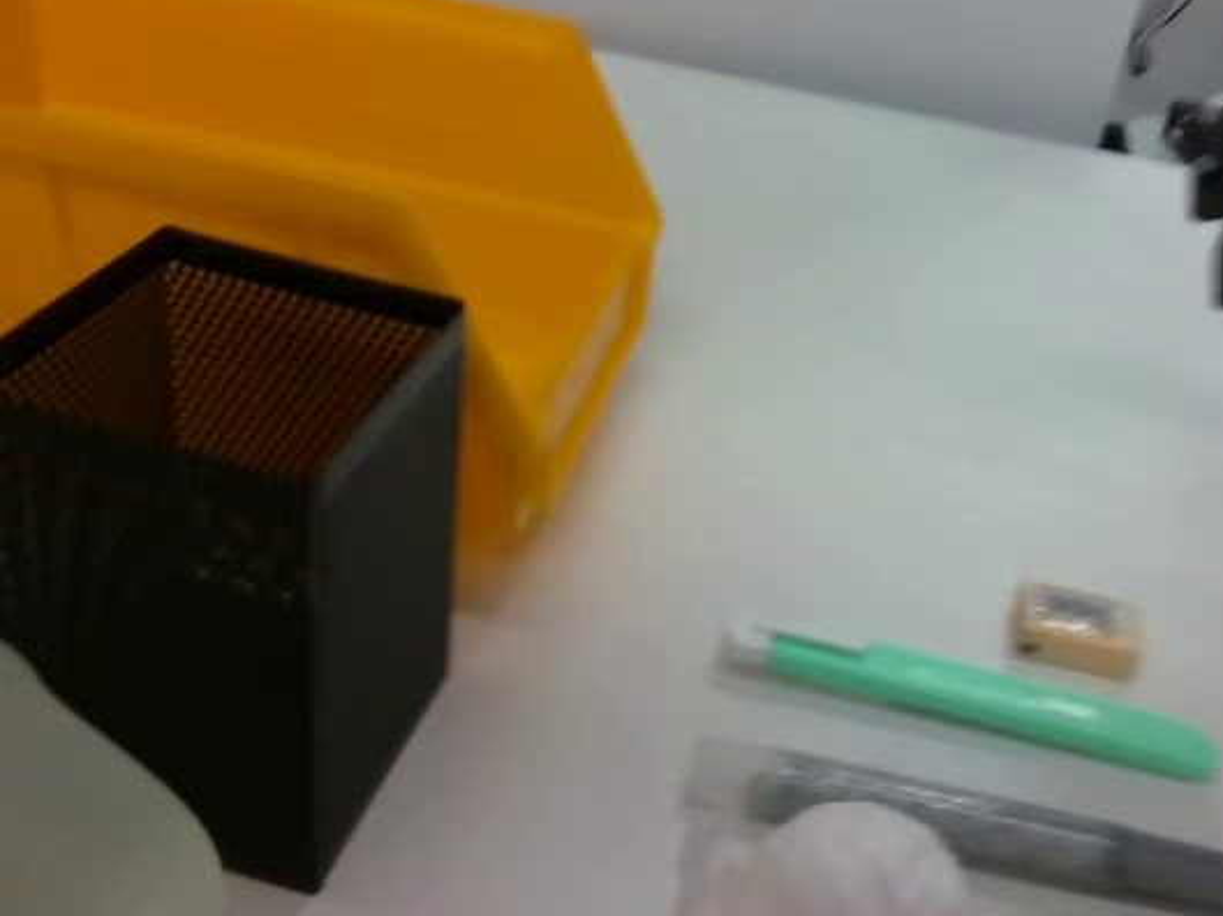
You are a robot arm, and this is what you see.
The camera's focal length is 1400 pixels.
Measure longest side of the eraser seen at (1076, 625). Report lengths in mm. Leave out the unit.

35

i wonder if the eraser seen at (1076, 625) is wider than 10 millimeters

yes

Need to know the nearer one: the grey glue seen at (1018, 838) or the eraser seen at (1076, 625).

grey glue

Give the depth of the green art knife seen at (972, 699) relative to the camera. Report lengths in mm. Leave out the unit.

363

